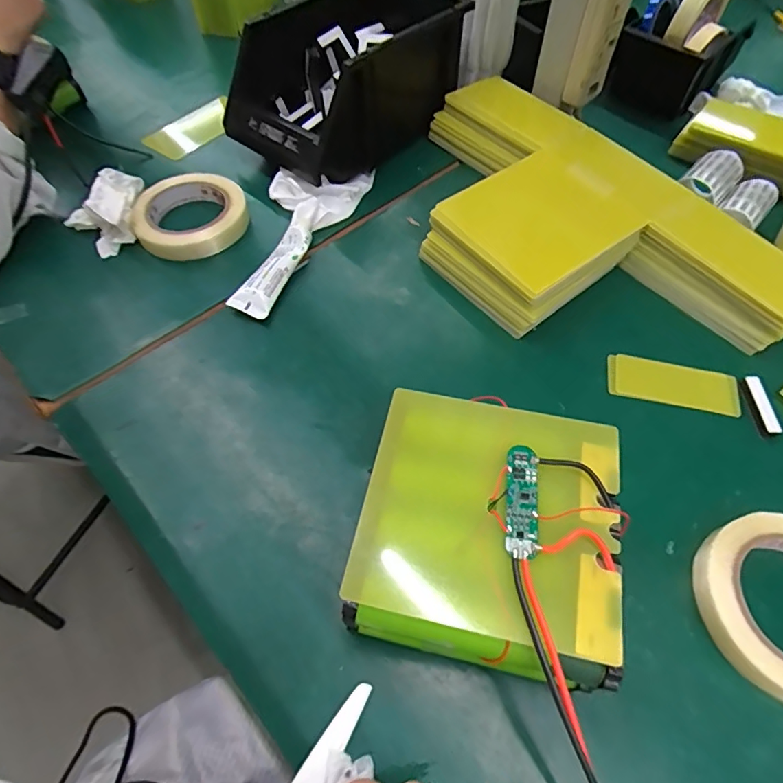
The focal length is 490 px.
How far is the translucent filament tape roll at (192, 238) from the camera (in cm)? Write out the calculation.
Opposite edges: (130, 217), (249, 217)
True size ≈ 12.5 cm
Size in pixels = 249 − 130 = 119 px
Depth = focal length × true size ÷ size in pixels = 490 × 12.5 ÷ 119 = 51.5 cm
